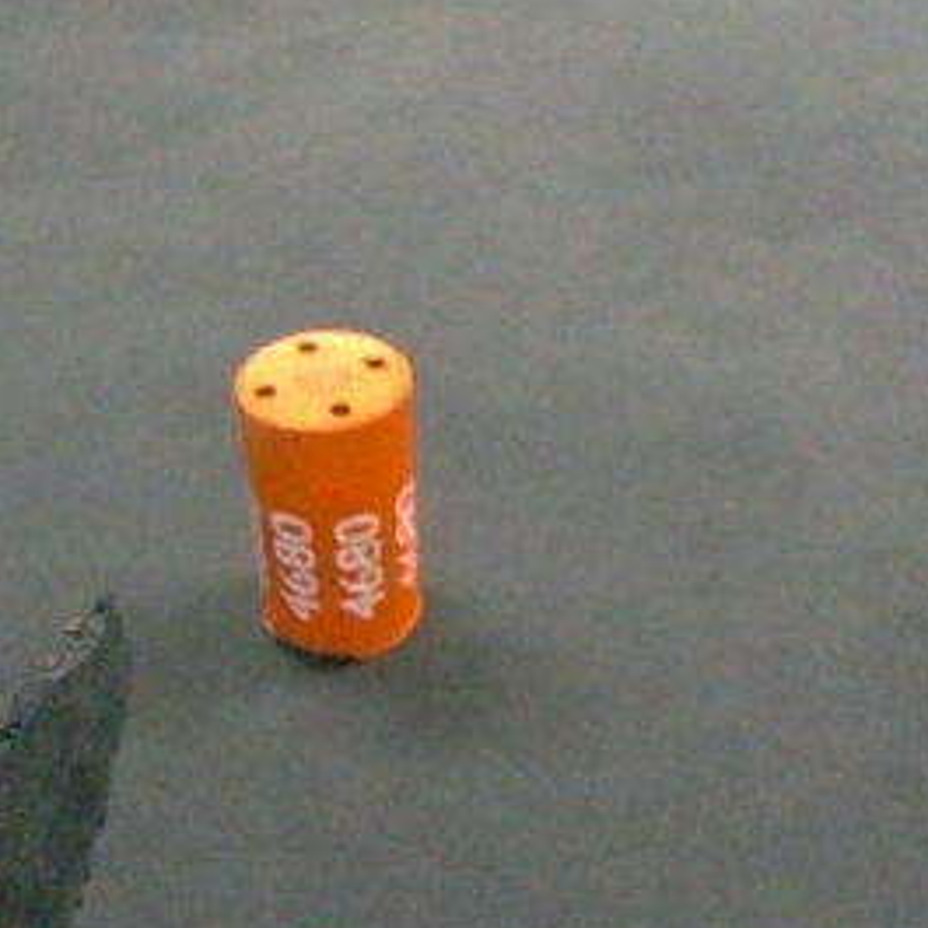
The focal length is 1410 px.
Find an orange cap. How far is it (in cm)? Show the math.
Pixel: (327, 397)
Edge pixels: (321, 330), (336, 652)
Size in pixels = sqrt((336 - 321)**2 + (652 - 330)**2) = 322 px
True size ~ 8.7 cm
Distance = focal length * true size / size in pixels = 1410 * 8.7 / 322 = 38.1 cm
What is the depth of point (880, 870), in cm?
33.3
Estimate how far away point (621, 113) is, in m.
0.76
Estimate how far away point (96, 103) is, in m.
0.76
